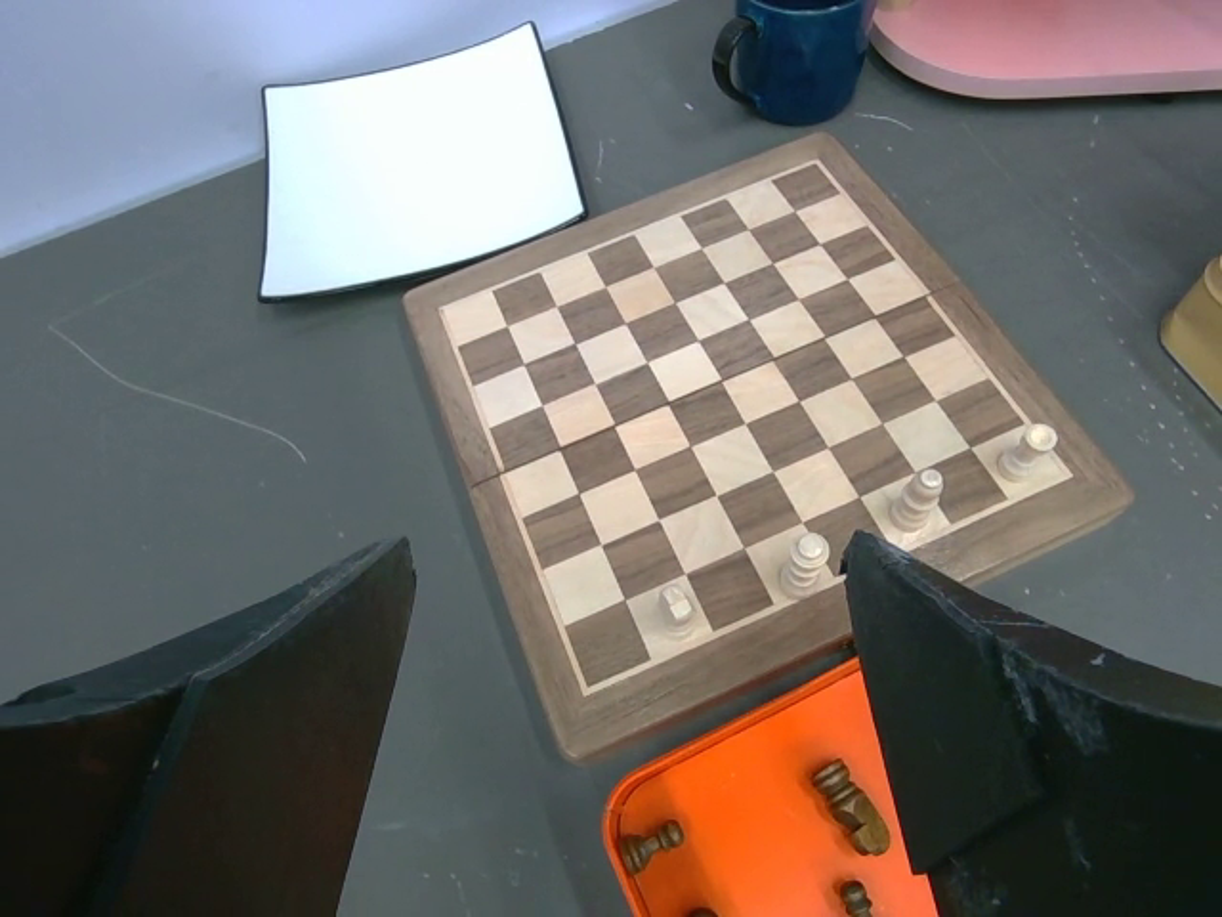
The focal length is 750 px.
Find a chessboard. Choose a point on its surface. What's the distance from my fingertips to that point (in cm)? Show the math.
Where the fingertips would meet: pixel (625, 556), depth ≈ 14.9 cm
Chessboard: pixel (711, 373), depth ≈ 39.7 cm
Ahead = object depth - fingertip depth = 39.7 - 14.9 = 24.8 cm
Right of the fingertips ≈ 4.7 cm
Down from the fingertips ≈ -6.5 cm
Distance = √(ahead² + right² + down²) = √(24.8² + 4.7² + (-6.5)²) = 26.1 cm
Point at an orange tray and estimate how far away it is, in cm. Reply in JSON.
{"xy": [760, 851], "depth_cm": 31.3}
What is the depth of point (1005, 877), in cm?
8.5
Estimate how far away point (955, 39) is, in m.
0.492
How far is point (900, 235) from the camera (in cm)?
42.5
